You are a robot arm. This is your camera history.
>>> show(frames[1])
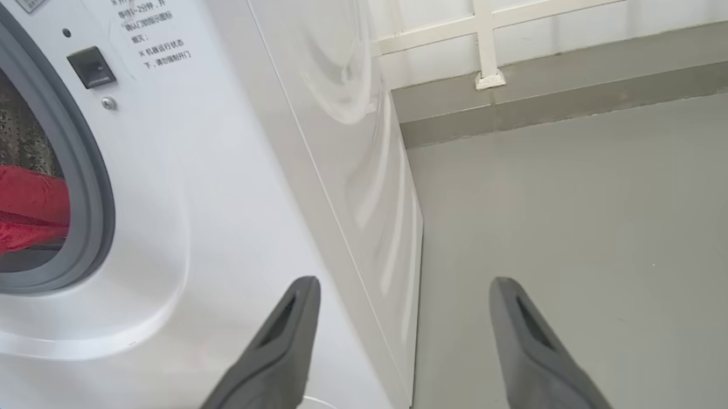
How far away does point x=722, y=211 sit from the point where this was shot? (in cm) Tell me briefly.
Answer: Close to 63.0 cm.
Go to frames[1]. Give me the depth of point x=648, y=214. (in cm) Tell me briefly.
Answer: It's 67.4 cm away.
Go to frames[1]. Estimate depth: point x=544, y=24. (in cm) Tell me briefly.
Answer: Its depth is about 112.0 cm.
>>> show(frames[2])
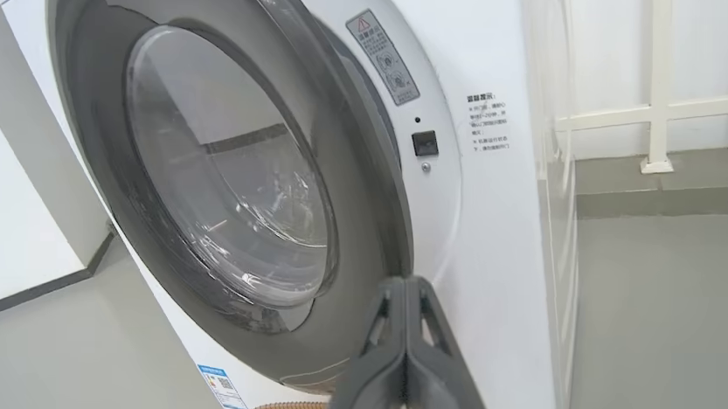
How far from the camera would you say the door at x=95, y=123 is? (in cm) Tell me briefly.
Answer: Its depth is about 52.4 cm.
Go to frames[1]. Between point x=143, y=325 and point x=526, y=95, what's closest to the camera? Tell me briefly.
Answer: The nearer one is point x=143, y=325.
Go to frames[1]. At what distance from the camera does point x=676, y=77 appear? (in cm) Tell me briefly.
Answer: Estimated at 92.8 cm.
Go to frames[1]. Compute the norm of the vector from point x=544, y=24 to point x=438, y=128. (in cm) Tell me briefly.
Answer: approx 41.1 cm
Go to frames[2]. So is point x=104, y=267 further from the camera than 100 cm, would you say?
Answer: yes
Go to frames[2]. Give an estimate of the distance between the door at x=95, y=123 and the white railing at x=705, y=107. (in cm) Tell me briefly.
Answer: 124.5 cm
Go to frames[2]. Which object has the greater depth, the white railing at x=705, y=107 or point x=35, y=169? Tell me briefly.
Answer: Point x=35, y=169 sits farther back.
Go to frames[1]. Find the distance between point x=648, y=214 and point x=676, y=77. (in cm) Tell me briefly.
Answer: My estimate is 46.2 cm.
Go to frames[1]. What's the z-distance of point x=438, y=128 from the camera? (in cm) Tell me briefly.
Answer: About 106.7 cm from the camera.
